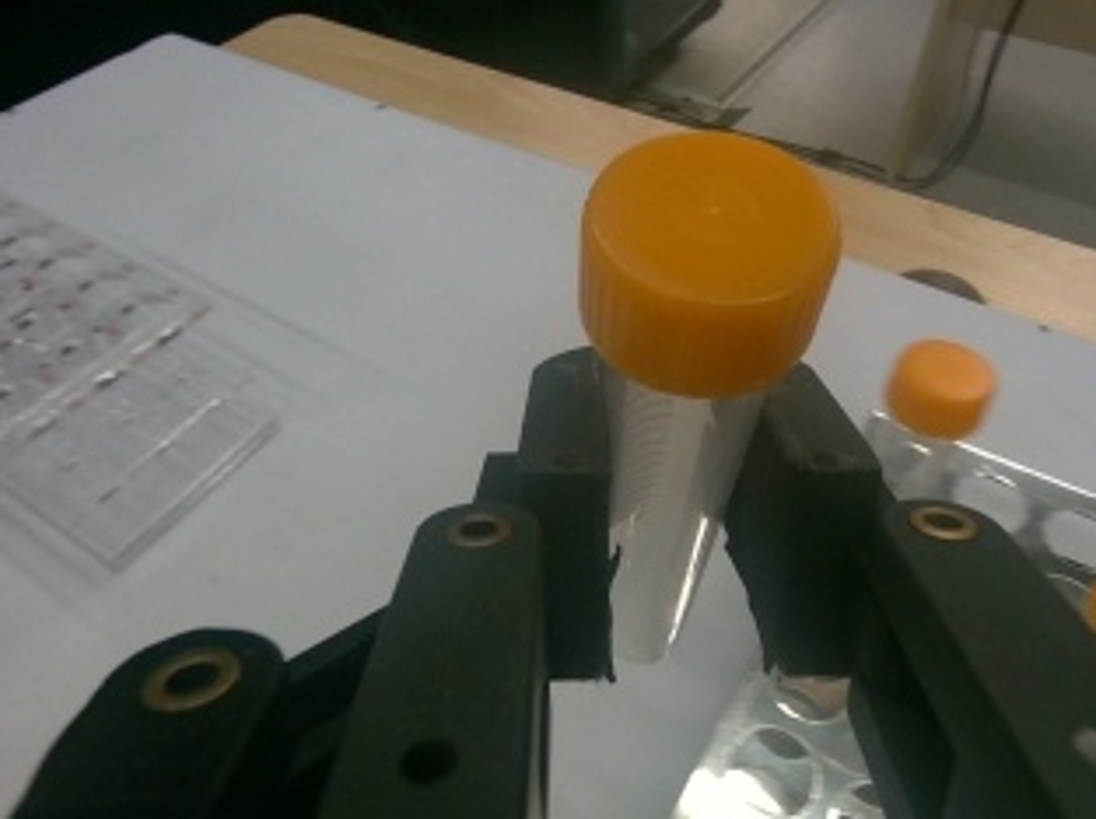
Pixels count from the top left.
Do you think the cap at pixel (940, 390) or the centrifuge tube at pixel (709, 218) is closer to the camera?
The centrifuge tube is closer.
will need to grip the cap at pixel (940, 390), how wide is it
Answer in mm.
Just about 20 mm.
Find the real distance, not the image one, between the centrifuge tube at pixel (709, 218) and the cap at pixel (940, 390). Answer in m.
I get 0.117 m.
